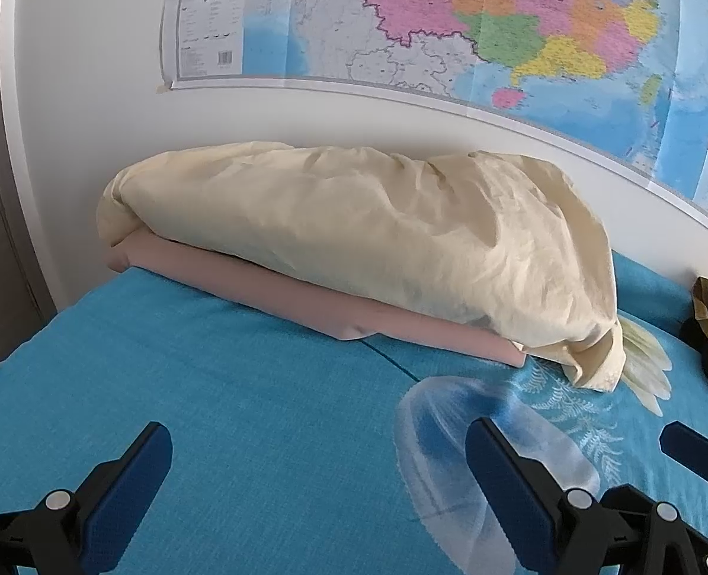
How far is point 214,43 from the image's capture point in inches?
16.60

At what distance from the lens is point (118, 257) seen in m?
0.31

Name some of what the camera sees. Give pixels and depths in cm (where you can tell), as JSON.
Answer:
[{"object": "map", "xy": [464, 14]}, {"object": "folded pink cloth", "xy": [292, 298], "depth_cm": 25.1}, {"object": "cream garment", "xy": [364, 245], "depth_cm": 22.3}, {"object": "blue bedspread", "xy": [210, 434], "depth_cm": 17.7}]

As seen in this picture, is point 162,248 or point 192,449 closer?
point 192,449

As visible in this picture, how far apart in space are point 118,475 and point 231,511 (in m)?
0.10

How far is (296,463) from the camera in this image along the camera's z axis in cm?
17.2

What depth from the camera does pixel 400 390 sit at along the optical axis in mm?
223

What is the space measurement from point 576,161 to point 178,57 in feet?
1.93

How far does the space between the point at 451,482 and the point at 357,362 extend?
10.0 cm

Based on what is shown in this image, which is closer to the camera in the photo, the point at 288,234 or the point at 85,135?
the point at 288,234

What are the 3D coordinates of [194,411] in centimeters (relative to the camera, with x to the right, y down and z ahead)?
(-9.1, 7.1, 18.6)

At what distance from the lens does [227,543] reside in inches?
5.08

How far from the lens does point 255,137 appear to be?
0.50 m

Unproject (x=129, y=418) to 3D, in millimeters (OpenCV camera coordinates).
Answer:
(-130, 75, 173)

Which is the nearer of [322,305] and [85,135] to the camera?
[322,305]

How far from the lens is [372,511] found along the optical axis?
0.15m

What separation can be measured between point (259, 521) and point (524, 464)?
0.417ft

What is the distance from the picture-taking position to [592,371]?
0.23m
